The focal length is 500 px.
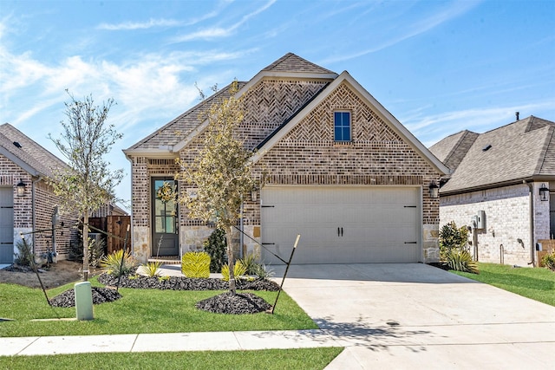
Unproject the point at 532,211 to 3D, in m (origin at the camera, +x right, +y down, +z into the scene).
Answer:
(8.27, 0.87, 16.17)

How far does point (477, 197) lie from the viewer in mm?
19219

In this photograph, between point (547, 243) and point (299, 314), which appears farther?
point (547, 243)

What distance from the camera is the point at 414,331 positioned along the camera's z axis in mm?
7594

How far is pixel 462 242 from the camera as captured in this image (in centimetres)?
1555

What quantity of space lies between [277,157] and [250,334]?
7434 millimetres

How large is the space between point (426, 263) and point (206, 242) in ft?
20.9

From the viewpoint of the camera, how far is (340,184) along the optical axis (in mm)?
14281

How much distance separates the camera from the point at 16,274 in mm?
13273

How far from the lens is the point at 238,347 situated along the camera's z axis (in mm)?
6543

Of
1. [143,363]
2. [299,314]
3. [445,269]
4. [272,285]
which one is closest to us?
[143,363]

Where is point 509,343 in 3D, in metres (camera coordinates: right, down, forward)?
(3.25, 2.23, 7.00)

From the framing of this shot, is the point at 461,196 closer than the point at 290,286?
No

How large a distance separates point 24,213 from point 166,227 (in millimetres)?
4358

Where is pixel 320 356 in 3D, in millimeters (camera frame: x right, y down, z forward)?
(532, 2127, 6184)

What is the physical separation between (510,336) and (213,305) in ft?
15.7

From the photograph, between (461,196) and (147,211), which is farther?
(461,196)

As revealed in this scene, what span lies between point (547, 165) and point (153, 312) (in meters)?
14.0

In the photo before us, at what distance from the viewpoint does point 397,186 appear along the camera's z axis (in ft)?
48.0

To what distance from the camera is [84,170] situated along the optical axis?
9.93 metres

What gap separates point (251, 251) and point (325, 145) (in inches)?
145

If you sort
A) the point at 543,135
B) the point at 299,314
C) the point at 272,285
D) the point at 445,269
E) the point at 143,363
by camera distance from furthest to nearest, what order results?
the point at 543,135 → the point at 445,269 → the point at 272,285 → the point at 299,314 → the point at 143,363

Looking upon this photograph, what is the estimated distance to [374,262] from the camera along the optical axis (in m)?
14.6
